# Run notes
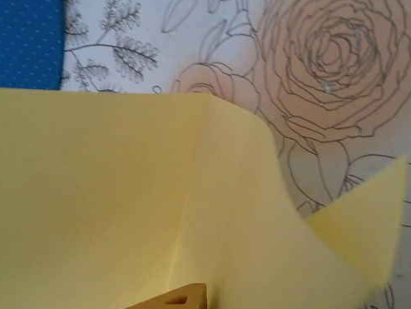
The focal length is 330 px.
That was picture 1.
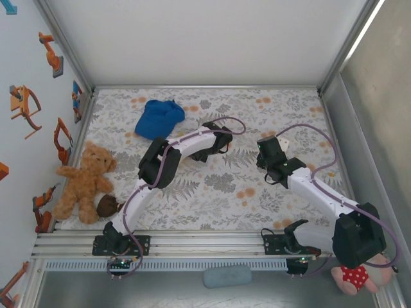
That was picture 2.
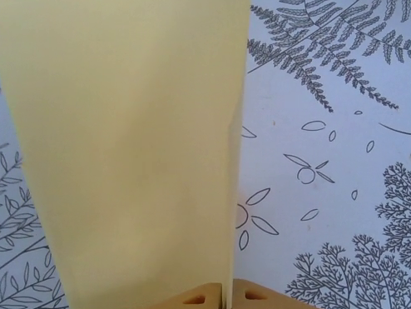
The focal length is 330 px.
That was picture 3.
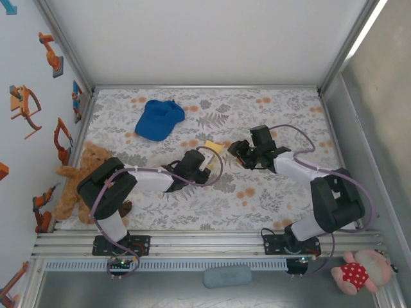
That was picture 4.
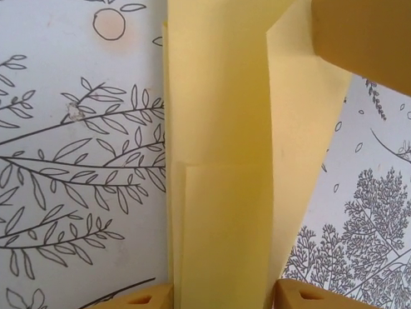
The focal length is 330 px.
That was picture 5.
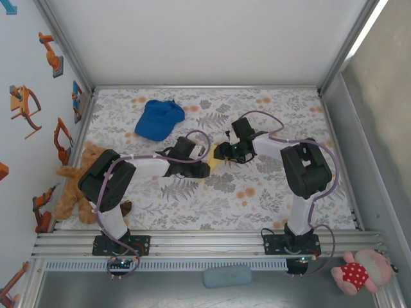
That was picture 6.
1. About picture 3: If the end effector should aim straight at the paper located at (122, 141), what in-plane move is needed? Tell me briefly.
3.6cm left and 3.3cm up, then it's aligned.
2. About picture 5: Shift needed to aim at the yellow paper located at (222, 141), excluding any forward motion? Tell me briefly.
It needs 0.1cm left and 3.9cm up.
